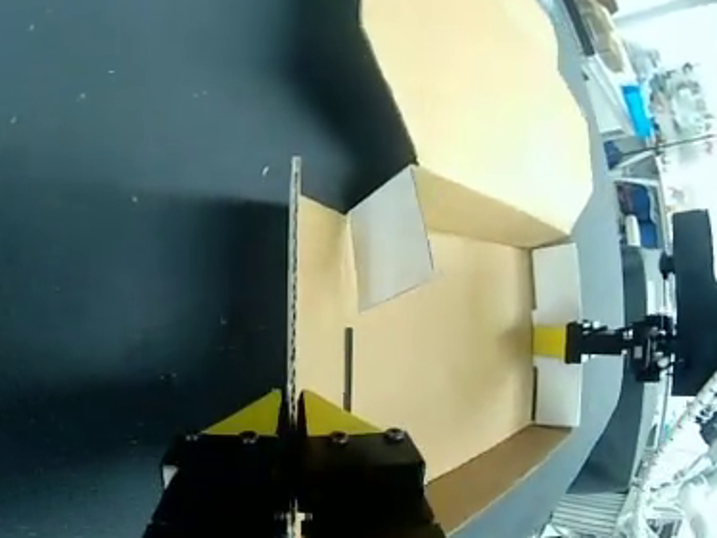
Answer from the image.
Now find how far the point at (85, 131) is from the point at (484, 339). Measure in cm. Digits only. Answer: 23.4
What distance separates the point at (85, 131) from the camera (cm)? Digits only. Answer: 9.9
Could you estimate how far the point at (591, 291) is from the camera (cm)? Digits only. Answer: 43.7
The point at (512, 182) is how far from the camera (cm)? Digits only. Answer: 20.4
